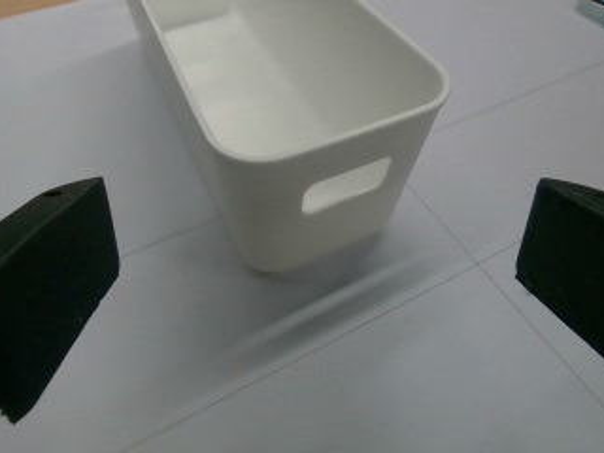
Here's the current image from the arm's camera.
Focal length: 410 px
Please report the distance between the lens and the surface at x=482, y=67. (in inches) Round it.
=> 13 inches
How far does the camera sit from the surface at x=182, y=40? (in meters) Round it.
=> 0.34 meters
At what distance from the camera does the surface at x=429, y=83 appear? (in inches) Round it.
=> 7 inches
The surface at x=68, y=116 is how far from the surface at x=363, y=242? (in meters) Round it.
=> 0.23 meters
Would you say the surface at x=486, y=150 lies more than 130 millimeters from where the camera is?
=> yes
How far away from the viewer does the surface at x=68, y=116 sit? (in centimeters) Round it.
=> 29 centimeters
